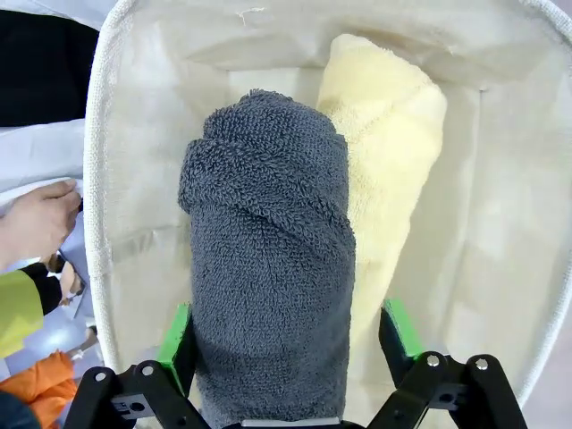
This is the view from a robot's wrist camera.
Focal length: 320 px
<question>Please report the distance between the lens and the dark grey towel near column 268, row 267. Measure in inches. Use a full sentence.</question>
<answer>The camera sees the dark grey towel near column 268, row 267 at a depth of 3.7in.</answer>
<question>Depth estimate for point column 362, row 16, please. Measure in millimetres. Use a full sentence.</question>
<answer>In camera coordinates, point column 362, row 16 has a depth of 134mm.</answer>
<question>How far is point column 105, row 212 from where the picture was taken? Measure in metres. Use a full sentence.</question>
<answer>In camera coordinates, point column 105, row 212 has a depth of 0.143m.</answer>
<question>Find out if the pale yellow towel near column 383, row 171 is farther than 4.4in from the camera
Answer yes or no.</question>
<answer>yes</answer>
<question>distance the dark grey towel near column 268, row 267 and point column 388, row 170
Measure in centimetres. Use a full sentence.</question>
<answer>Measured in 3D, the distance from the dark grey towel near column 268, row 267 to point column 388, row 170 is 9.9cm.</answer>
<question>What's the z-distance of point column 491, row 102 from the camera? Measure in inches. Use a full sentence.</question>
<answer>Point column 491, row 102 appears at a camera distance of 7.4in.</answer>
